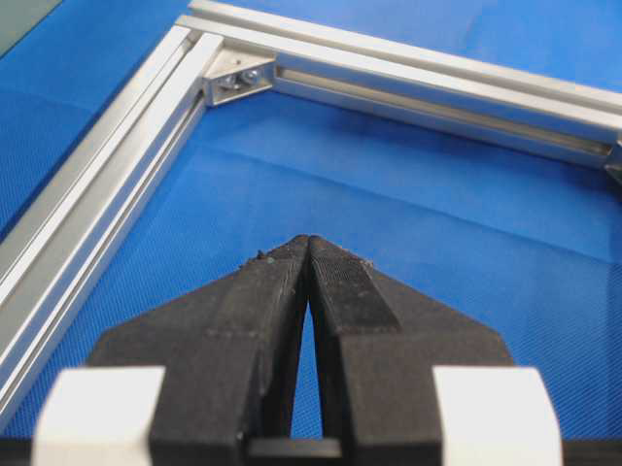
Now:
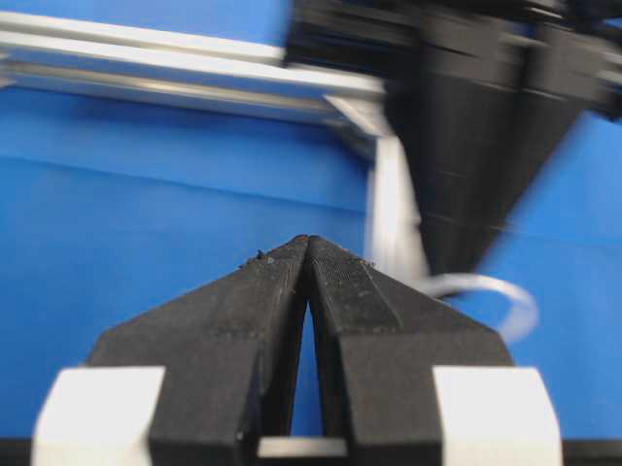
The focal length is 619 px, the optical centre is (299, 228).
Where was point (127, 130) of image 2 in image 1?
[385, 150]
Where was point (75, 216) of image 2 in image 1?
[338, 237]
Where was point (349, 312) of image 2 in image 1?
on the gripper
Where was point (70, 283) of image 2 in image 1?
hidden
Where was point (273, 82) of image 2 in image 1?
[553, 116]
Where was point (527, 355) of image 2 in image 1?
out of view
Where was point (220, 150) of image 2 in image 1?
[483, 184]
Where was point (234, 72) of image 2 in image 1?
[512, 102]
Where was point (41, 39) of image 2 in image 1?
[307, 46]
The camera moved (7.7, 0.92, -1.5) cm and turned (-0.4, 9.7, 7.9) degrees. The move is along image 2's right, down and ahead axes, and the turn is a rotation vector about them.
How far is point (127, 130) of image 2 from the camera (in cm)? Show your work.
In image 1: (385, 150)
Lens distortion: small
With the camera's turn undone = (385, 150) rotated by (0.4, -9.7, -7.9) degrees = (268, 142)
Shift in x = 268 - 127 = 141 px
Pixels from centre = 268 - 299 = -31 px
Depth = (focal length * move right - pixels from centre * move ahead) / shift = (619 * 7.7 - (-31) * (-1.5)) / 141 = (4766.3 - 46.5) / 141 = 4719.8 / 141 = 33.5 cm
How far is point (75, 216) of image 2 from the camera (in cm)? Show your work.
In image 1: (338, 237)
Lens distortion: small
With the camera's turn undone = (338, 237) rotated by (0.4, -9.7, -7.9) degrees = (234, 234)
Shift in x = 234 - 75 = 159 px
Pixels from centre = 234 - 299 = -65 px
Depth = (focal length * move right - pixels from centre * move ahead) / shift = (619 * 7.7 - (-65) * (-1.5)) / 159 = (4766.3 - 97.5) / 159 = 4668.8 / 159 = 29.4 cm
